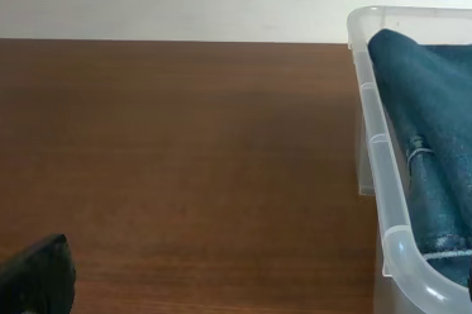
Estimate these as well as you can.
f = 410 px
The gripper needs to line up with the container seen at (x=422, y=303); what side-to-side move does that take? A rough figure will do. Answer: right: 5 cm
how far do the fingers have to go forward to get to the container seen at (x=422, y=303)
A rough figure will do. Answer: about 2 cm
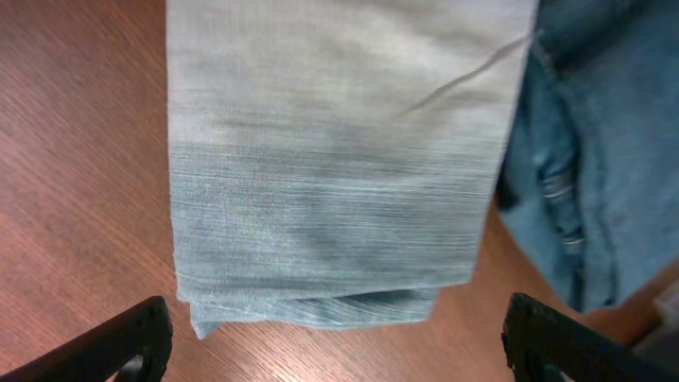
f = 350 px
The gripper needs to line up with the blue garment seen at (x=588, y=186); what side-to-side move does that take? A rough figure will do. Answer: right: 14 cm
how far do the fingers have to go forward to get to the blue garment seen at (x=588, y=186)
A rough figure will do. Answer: about 11 cm
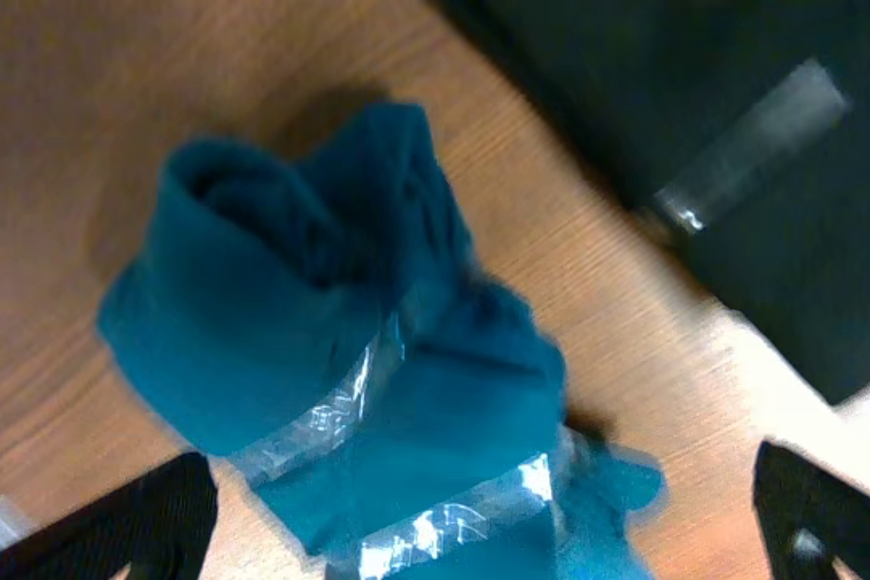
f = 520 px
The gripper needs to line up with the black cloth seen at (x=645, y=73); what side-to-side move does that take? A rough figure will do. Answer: right: 5 cm
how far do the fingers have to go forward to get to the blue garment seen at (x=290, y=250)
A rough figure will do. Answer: about 5 cm
